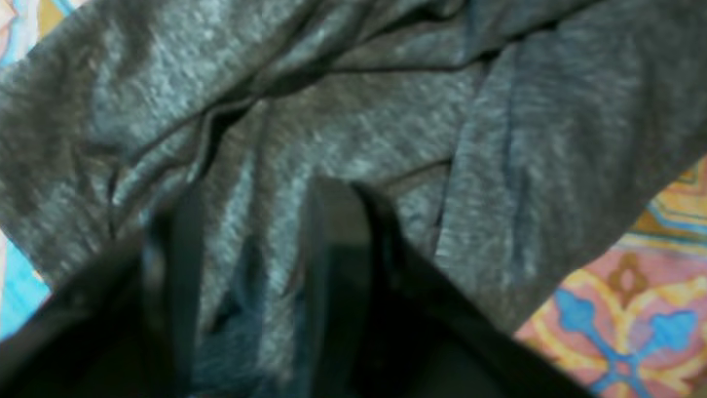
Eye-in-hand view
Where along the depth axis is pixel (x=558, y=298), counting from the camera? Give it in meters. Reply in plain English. Measured from the camera, pixel (x=558, y=298) is 0.198 meters away.
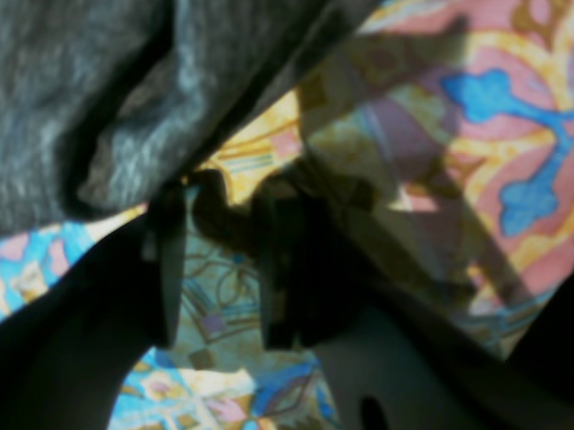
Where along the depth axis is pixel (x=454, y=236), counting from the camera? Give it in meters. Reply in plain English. Measured from the camera, pixel (x=454, y=236) is 0.122 meters away.
